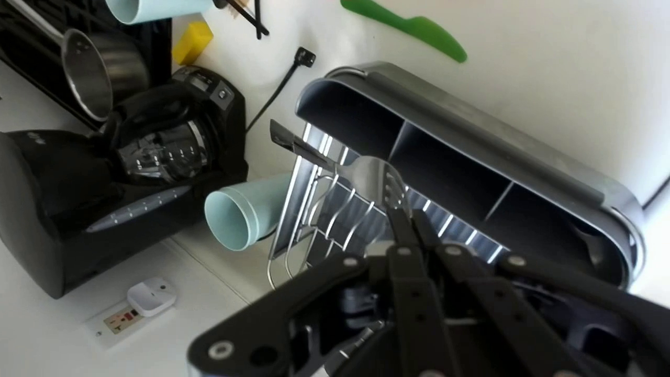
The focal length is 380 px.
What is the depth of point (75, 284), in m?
0.526
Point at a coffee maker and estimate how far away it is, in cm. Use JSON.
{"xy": [157, 152], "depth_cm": 57.7}
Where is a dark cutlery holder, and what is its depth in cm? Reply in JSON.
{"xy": [539, 157], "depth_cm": 30.5}
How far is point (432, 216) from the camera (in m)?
0.460
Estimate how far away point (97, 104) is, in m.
0.723
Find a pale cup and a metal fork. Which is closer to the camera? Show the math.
Pale cup: at (246, 212), depth ≈ 49.5 cm
Metal fork: at (369, 176), depth ≈ 19.1 cm
Comparison: 19.1 < 49.5
Closer: metal fork
